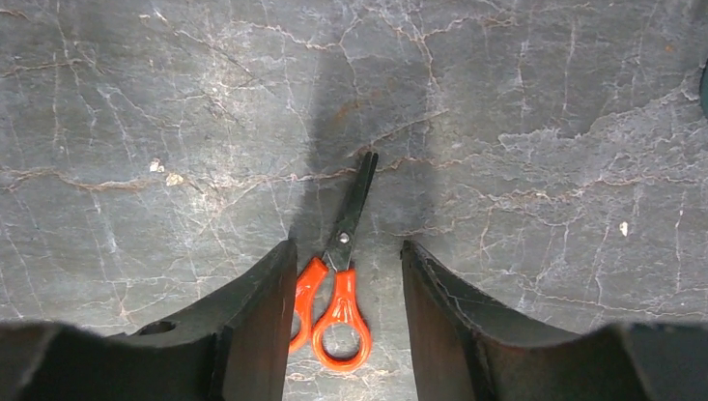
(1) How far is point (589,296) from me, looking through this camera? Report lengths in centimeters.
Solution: 16.2
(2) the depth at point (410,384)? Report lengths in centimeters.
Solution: 17.6
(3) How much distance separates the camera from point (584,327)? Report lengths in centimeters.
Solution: 16.7
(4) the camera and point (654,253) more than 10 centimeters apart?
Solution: Yes
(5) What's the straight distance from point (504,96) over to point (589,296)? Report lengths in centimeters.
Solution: 8.7
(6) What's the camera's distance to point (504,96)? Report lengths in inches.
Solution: 5.3
